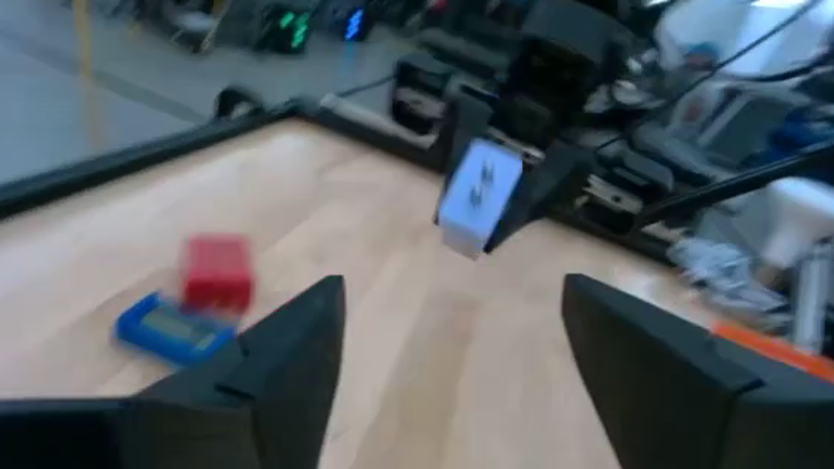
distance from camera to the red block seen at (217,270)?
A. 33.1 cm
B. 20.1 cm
A. 33.1 cm

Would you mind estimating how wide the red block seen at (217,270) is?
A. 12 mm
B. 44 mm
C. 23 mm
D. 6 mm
B. 44 mm

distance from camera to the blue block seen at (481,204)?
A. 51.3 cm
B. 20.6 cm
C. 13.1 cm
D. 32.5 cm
B. 20.6 cm

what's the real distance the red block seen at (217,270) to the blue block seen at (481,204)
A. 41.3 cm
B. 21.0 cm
B. 21.0 cm

